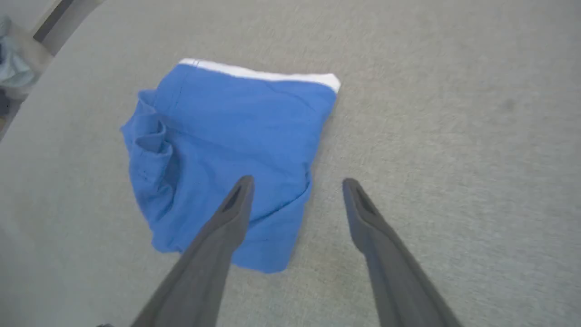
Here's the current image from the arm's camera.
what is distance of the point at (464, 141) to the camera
6.9 inches.

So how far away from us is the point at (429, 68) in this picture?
8.1 inches.

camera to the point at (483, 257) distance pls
5.8 inches.

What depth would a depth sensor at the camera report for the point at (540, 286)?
5.3 inches.

